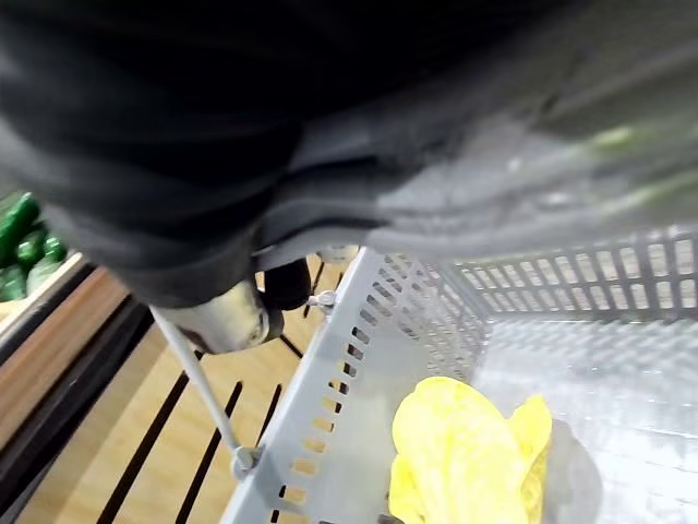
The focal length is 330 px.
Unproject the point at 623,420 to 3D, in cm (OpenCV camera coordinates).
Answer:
(21.1, 11.0, 24.4)

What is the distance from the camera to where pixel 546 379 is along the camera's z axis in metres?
0.297

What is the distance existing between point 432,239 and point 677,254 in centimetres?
25.8

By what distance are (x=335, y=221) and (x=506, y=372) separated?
320 mm

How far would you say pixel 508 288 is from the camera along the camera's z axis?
0.321m

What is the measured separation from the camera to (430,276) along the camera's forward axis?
1.042 feet

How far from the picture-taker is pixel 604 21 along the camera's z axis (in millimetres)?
40

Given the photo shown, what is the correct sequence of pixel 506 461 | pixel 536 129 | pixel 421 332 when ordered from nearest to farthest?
pixel 536 129
pixel 506 461
pixel 421 332

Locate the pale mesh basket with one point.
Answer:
(337,393)

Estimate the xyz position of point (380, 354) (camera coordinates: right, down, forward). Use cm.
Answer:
(3.2, 6.6, 27.3)

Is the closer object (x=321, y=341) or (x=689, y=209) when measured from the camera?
(x=689, y=209)

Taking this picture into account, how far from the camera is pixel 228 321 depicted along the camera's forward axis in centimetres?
9.1

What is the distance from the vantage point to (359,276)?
27.6 cm

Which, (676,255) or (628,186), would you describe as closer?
(628,186)

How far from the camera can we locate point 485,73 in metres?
0.049

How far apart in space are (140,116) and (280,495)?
224 mm

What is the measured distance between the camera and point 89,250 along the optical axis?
0.213 feet

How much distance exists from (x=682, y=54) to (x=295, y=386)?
0.736ft
